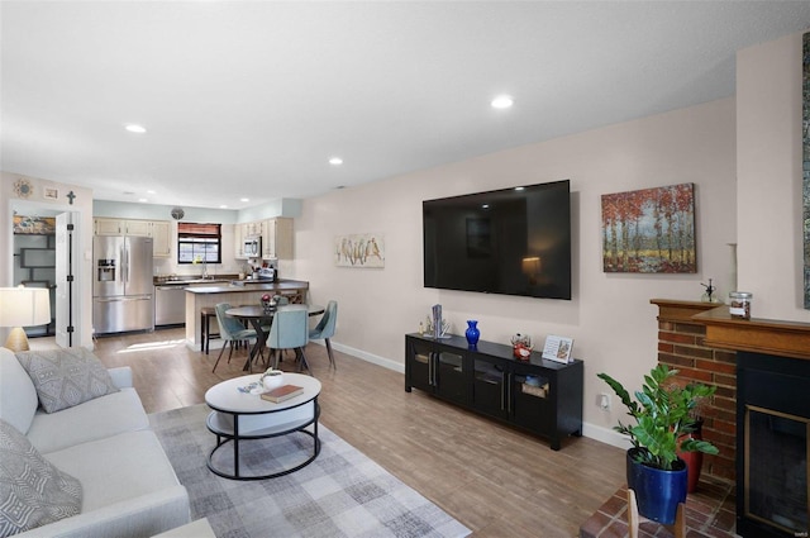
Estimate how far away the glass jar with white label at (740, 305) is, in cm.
190.7
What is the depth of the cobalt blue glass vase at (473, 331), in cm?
384.2
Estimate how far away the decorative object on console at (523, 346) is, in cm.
342.8
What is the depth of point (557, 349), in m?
3.309
